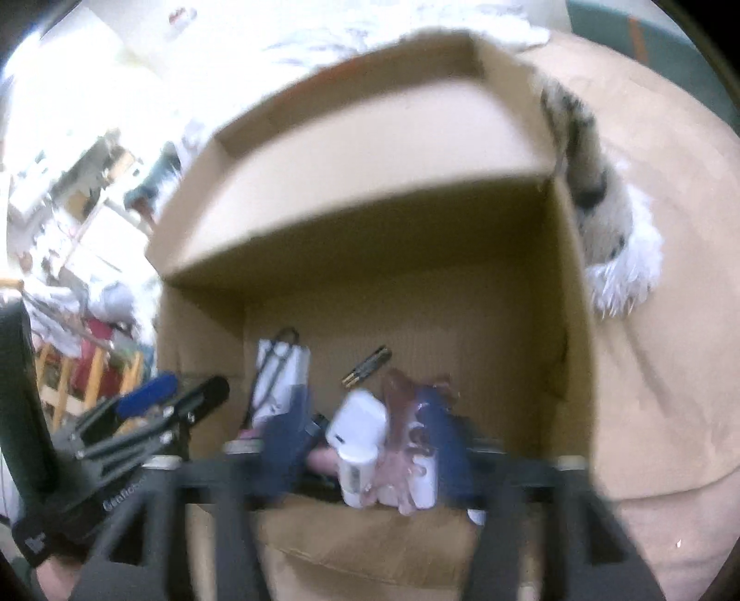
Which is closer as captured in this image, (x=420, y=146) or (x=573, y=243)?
(x=573, y=243)

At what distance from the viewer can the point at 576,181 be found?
0.592 feet

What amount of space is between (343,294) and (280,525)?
0.608 feet

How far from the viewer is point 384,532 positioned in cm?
13.8

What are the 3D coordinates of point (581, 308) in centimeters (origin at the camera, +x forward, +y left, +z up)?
(8.6, -8.0, 0.5)

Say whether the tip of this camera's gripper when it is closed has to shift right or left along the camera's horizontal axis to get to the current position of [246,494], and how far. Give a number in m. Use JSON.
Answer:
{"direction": "left", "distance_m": 0.032}

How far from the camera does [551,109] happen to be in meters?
0.075

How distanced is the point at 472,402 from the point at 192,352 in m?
0.234

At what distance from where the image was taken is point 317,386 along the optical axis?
0.236m

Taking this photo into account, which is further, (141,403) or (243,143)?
(243,143)

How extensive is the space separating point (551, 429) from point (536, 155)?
0.147 m

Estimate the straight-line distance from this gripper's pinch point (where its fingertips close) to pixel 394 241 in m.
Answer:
0.090

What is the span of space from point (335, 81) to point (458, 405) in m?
0.297

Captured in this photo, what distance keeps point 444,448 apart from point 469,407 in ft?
0.384

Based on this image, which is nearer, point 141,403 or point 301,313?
point 141,403

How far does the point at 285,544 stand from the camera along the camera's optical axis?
0.123 m

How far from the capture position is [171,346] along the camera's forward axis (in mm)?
199

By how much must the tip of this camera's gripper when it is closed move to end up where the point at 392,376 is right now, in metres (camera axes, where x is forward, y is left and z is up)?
(0.077, -0.017, -0.005)

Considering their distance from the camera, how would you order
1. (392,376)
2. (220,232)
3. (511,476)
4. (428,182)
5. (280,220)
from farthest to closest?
1. (392,376)
2. (220,232)
3. (280,220)
4. (428,182)
5. (511,476)

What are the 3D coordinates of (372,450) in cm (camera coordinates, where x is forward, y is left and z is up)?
(19.2, -0.2, -9.5)

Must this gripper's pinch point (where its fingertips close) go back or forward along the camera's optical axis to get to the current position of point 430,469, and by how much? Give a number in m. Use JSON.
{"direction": "forward", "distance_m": 0.040}

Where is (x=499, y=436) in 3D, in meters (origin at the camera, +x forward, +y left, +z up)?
(0.171, -0.090, -0.080)

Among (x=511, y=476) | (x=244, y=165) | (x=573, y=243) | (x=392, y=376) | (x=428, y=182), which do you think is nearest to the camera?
(x=511, y=476)

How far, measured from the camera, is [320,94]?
0.206 m

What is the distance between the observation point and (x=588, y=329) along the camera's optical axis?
0.264 feet

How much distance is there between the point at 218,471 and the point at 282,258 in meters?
0.144

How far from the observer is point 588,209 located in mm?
169
